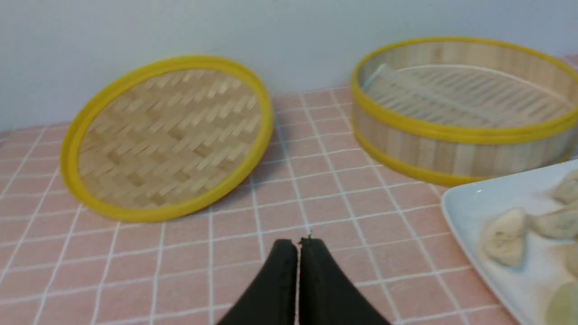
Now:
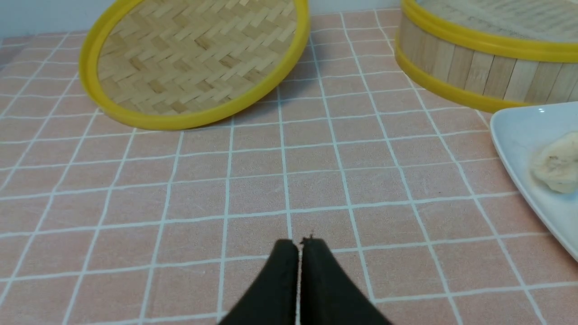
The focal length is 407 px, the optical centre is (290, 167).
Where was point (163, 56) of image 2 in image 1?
[142, 148]
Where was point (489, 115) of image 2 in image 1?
[441, 191]
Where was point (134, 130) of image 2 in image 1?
[118, 224]
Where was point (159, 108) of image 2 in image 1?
[140, 200]
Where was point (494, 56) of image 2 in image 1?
[437, 140]
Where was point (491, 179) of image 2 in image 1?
[446, 252]
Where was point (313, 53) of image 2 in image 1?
[279, 134]
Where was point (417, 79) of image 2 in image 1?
[375, 157]
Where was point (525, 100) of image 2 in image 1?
[471, 175]
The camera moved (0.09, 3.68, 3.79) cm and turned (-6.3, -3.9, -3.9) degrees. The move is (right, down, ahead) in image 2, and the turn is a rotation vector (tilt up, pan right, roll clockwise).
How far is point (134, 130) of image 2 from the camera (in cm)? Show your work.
Same point in image 1: (118, 224)
Lens distortion: small
Without the rotation = (118, 224) rotated by (6.3, 3.9, 3.9) degrees = (149, 168)
Parallax in y = 168 - 130 = 38 px
Pixels from centre = 168 - 167 = 1 px
Depth = (focal length × move down - pixels from centre × move ahead) / parallax = (407 × 3.68 - 1 × 3.79) / 38 = (1497.76 - 3.79) / 38 = 1493.97 / 38 = 39.3 cm
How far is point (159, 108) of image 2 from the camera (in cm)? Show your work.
Same point in image 1: (140, 200)
Lens distortion: small
Without the rotation = (140, 200) rotated by (6.3, 3.9, 3.9) degrees = (171, 146)
Parallax in y = 146 - 108 = 38 px
Pixels from centre = 146 - 167 = -21 px
Depth = (focal length × move down - pixels from centre × move ahead) / parallax = (407 × 3.68 - (-21) × 3.79) / 38 = (1497.76 - (-79.59)) / 38 = 1577.35 / 38 = 41.5 cm
